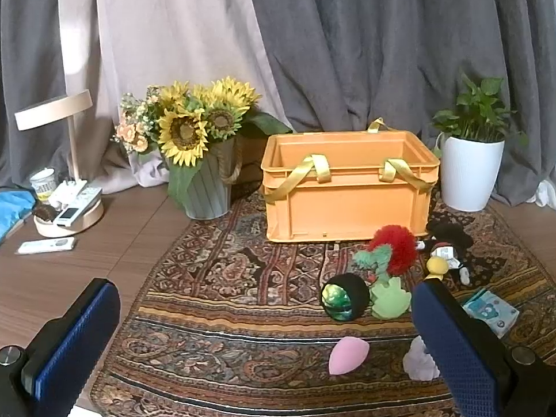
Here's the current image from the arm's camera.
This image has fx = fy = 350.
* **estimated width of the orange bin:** 29 cm
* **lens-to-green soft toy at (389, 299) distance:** 42 cm
